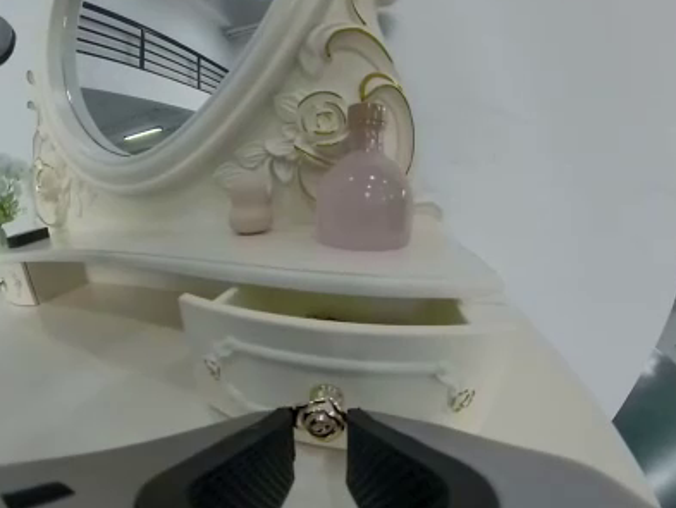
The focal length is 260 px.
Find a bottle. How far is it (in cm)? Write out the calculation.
Location: (362, 195)
Edge pixels: (324, 175), (405, 175)
Span in pixels = 405 − 324 = 81 px
Physical span ≈ 5.9 cm
Depth = focal length × physical span ÷ span in pixels = 260 × 5.9 ÷ 81 = 18.9 cm
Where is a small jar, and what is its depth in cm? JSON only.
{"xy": [251, 207], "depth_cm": 22.2}
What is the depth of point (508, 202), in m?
0.25
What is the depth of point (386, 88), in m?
0.20
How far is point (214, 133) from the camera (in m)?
0.23
